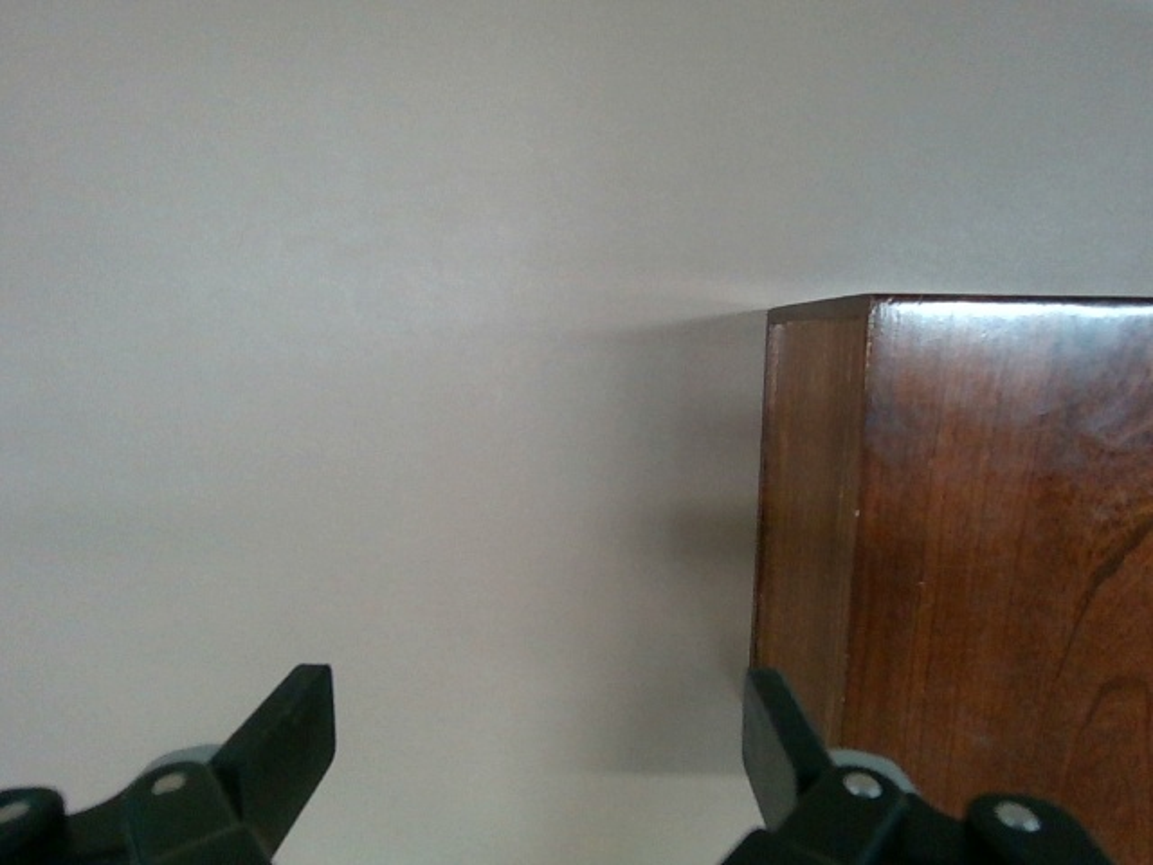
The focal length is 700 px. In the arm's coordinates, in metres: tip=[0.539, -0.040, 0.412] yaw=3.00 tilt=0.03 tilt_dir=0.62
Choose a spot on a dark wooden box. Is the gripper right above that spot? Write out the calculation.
Dark wooden box: at (953, 539)
Going straight down, the gripper lands at: (580, 461)
Error right in the image: about 0.203 m
Error up in the image: about -0.015 m
Image right, in the arm's axes = (cos(yaw), sin(yaw)) = (cos(3.00), sin(3.00)) = (-0.990, 0.141)
Image up, in the arm's axes = (-sin(yaw), cos(yaw)) = (-0.141, -0.990)
Move = error right * image right + error up * image up = 0.203 * (-0.990, 0.141) + (-0.015) * (-0.141, -0.990) = (-0.199, 0.043) m
New position = tip + move = (0.539, -0.040) + (-0.199, 0.043) = (0.340, 0.003) m
Length of the move = sqrt((-0.199)^2 + 0.043^2) = 0.204 m
Lined up (within 0.02 m)? 0.204 >= 0.02, so no
